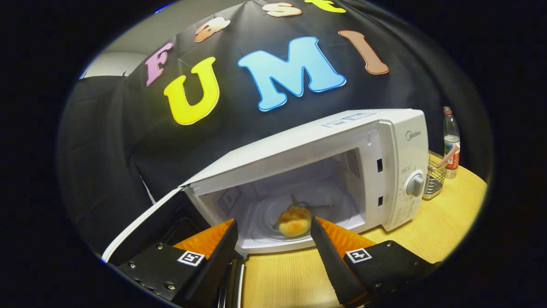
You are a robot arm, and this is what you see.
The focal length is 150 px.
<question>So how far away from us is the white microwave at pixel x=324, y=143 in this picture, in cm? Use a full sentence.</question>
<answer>Looking through the camera, the white microwave at pixel x=324, y=143 is about 15.1 cm away.</answer>
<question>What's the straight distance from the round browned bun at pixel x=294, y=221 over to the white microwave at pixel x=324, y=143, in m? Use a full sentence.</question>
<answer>The round browned bun at pixel x=294, y=221 and the white microwave at pixel x=324, y=143 are 0.176 m apart.</answer>
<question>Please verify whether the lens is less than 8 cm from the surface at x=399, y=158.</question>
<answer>No.</answer>
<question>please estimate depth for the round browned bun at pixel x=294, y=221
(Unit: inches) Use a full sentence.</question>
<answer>From where the picture was taken, the round browned bun at pixel x=294, y=221 is about 9.4 in away.</answer>
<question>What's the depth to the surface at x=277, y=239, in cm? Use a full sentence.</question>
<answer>The distance between the lens and the surface at x=277, y=239 is 24.1 cm.</answer>
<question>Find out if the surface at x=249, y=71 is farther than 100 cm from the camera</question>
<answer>No.</answer>
